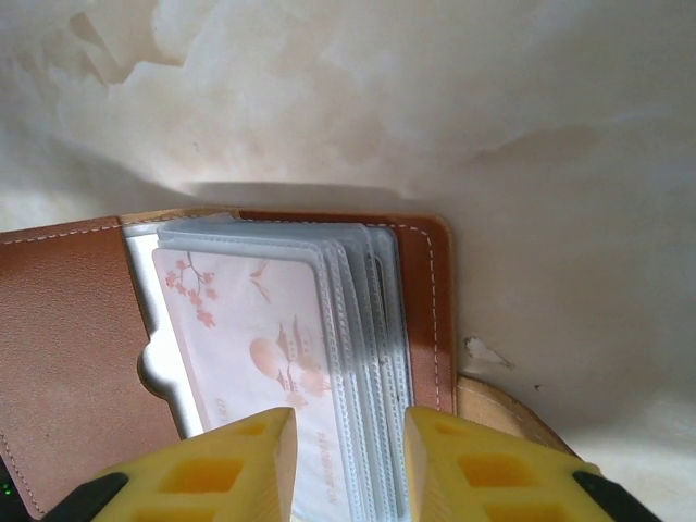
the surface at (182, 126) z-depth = 0.120 m
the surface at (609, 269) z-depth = 0.080 m
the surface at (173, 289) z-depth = 0.122 m
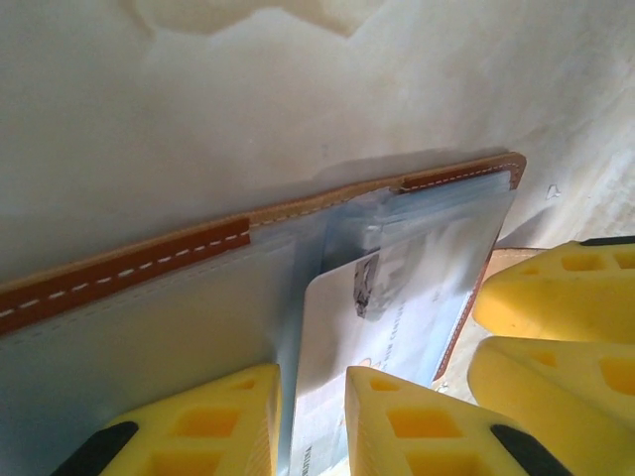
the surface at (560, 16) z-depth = 0.105 m
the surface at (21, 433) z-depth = 0.066 m
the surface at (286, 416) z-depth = 0.101 m
